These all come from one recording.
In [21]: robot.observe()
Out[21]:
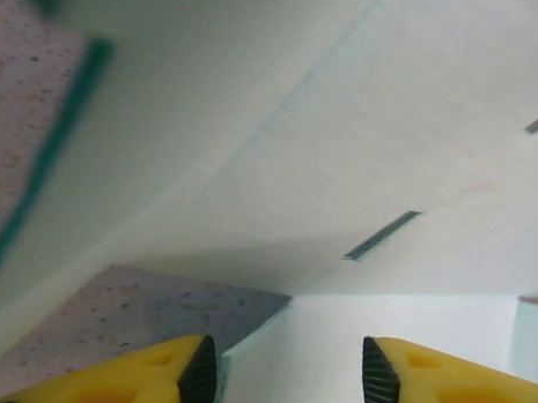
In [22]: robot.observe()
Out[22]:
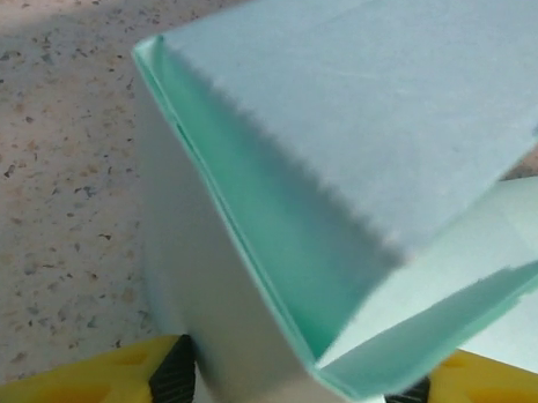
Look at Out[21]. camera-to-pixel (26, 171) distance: 19 centimetres
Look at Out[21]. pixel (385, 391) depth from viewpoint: 8 centimetres
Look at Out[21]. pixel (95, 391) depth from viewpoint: 7 centimetres
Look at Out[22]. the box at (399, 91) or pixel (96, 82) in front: the box at (399, 91)
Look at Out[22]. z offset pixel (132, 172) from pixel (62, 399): 8 centimetres
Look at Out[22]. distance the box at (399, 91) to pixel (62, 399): 7 centimetres
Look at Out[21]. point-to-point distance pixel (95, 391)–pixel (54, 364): 12 centimetres
